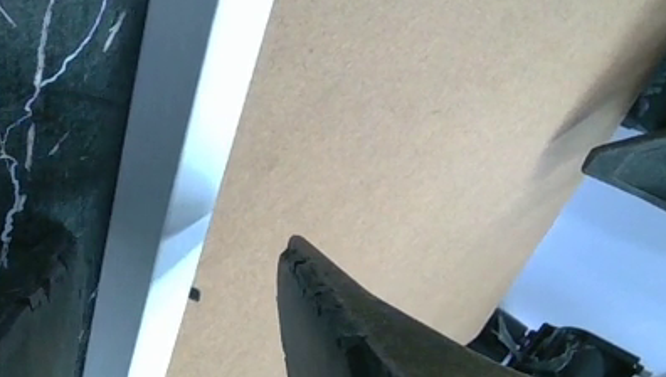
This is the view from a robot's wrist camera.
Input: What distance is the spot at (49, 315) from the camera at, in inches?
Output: 4 in
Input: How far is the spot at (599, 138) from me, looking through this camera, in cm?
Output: 42 cm
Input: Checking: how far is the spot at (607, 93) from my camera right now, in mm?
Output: 375 mm
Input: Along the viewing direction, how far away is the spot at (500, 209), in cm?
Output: 36 cm
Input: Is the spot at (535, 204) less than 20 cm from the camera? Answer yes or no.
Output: no
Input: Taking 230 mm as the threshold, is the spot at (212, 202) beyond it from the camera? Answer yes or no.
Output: no
